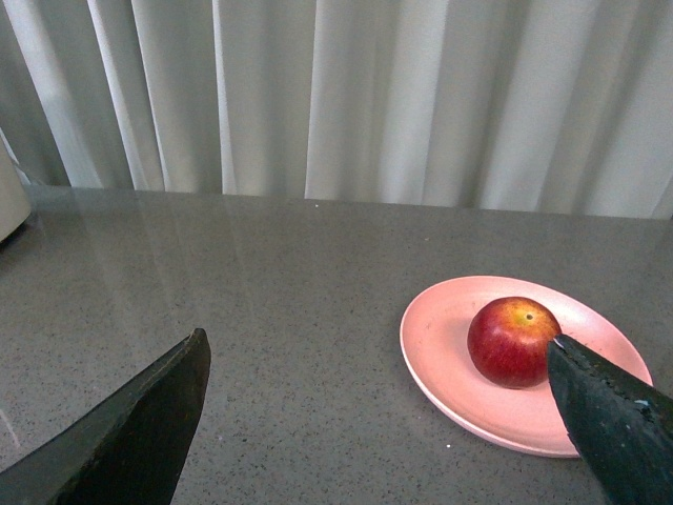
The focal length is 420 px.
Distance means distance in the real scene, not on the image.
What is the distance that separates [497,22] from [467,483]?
0.582 meters

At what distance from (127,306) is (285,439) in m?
0.271

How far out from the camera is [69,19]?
646mm

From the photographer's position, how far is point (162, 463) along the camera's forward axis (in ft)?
0.262

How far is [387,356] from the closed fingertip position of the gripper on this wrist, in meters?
0.333

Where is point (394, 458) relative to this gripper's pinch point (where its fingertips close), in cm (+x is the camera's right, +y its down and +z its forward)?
(3.8, 13.6, 22.7)

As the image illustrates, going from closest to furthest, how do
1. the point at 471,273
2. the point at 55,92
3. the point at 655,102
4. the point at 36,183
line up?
the point at 471,273 → the point at 655,102 → the point at 55,92 → the point at 36,183

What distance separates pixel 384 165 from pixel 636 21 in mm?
397

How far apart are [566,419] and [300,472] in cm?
27.2

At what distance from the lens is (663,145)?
639mm

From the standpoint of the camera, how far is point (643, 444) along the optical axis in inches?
2.86

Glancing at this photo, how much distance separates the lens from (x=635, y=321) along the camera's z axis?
471 millimetres

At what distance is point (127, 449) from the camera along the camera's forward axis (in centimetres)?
6.8

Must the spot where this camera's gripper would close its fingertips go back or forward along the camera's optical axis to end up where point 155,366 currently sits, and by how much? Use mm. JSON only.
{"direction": "back", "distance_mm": 18}

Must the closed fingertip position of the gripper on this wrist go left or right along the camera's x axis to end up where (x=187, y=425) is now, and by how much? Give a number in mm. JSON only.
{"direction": "left", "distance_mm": 40}

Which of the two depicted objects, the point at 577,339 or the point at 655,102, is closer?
the point at 577,339

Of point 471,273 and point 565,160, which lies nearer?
point 471,273

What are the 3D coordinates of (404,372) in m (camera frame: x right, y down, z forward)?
(0.066, 0.110, 0.404)

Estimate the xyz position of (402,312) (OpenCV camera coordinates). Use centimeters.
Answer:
(7.7, 6.2, 48.3)

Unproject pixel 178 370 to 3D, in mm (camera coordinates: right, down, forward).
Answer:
(-31, 22, 83)

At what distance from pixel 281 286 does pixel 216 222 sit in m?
0.220

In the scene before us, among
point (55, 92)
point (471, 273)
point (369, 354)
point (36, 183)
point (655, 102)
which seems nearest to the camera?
point (369, 354)

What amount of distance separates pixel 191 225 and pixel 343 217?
24.5 centimetres

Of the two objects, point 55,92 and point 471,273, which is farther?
point 55,92

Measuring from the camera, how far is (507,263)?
1.876ft

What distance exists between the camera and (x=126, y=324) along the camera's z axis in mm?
467

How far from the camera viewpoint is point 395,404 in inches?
14.68
